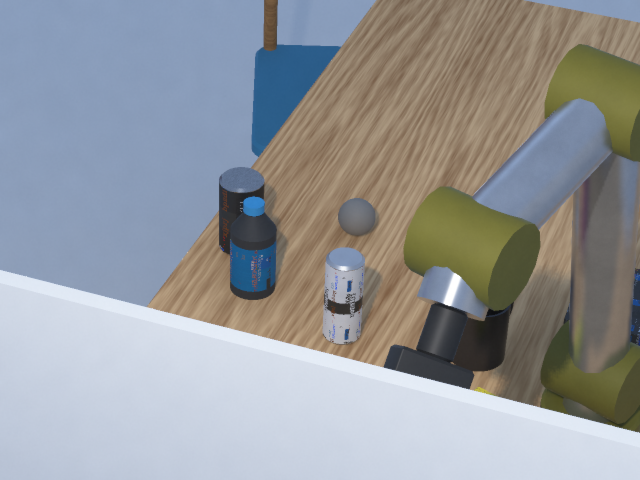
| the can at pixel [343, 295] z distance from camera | 2.37 meters |
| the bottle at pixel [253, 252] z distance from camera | 2.45 meters |
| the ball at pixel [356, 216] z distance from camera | 2.61 meters |
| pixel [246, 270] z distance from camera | 2.47 meters |
